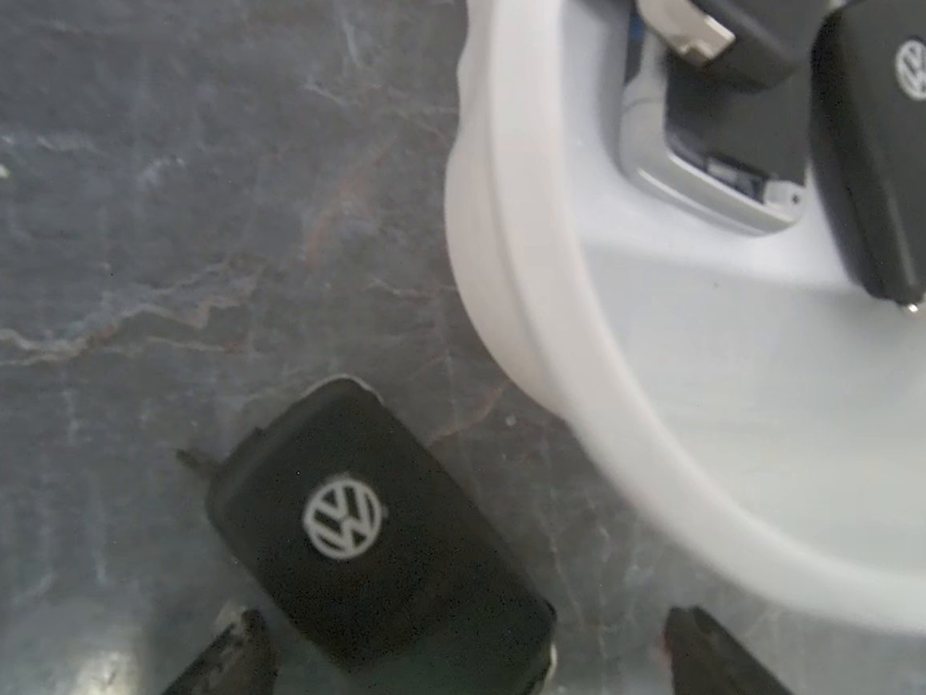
side-to-side offset of the silver-edged key at x=700, y=176 from fingertips
(Unit: mm) right: 45
Estimate the sideways and vertical offset of the storage box at x=503, y=219 from the gripper's line of sight. (Unit: mm) right: 3 and up: 76
Measure how far the car key at x=371, y=557 sits above or below the gripper's centerline in the wrist view. (Unit: mm) up: 17
Which way is the car key at x=371, y=557 from the gripper, left or right? left
After going 93 millimeters forward, am I still short of the silver-edged key at x=700, y=176? Write 1 for yes and 0 for no. 0
